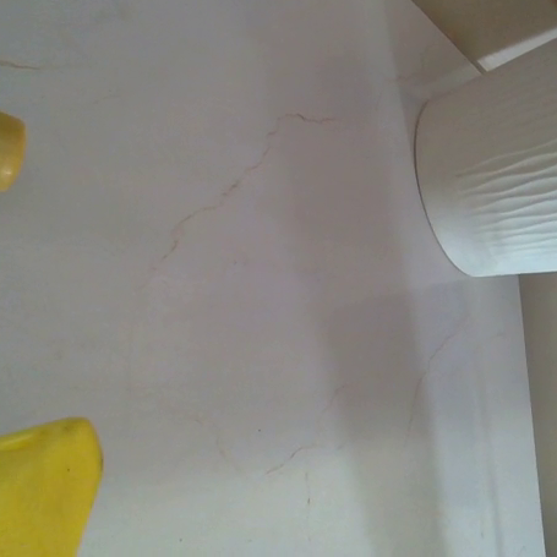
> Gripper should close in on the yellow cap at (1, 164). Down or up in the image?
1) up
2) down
1
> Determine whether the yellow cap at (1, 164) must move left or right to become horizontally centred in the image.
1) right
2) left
1
